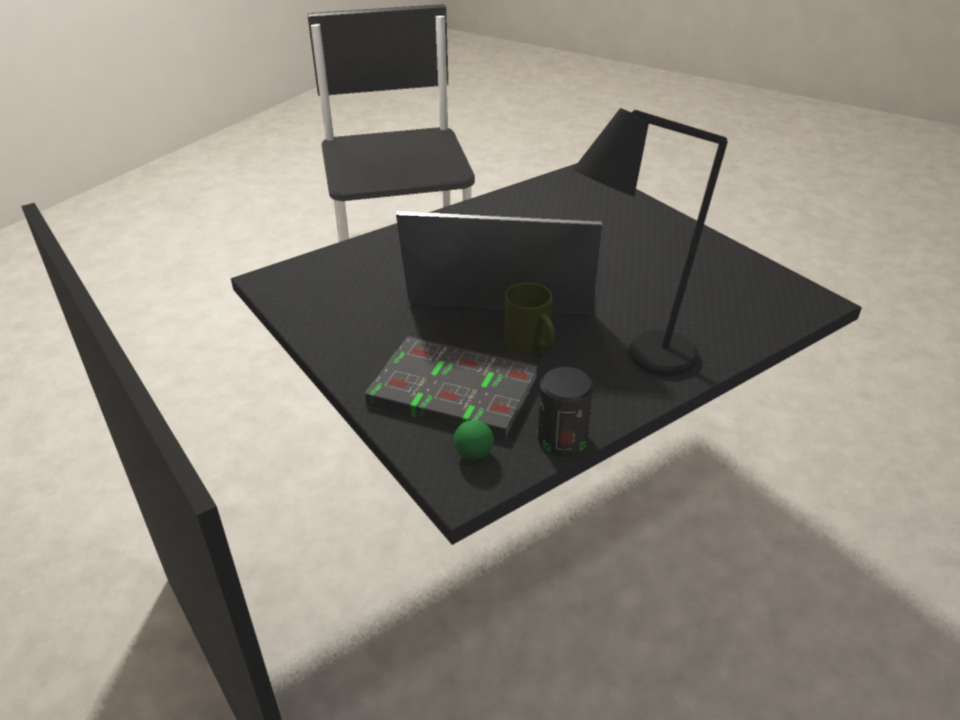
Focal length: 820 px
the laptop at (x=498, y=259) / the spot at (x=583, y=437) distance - 0.37 meters
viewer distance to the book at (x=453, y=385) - 1.27 meters
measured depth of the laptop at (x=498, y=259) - 1.37 meters
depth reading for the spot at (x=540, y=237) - 1.32 meters
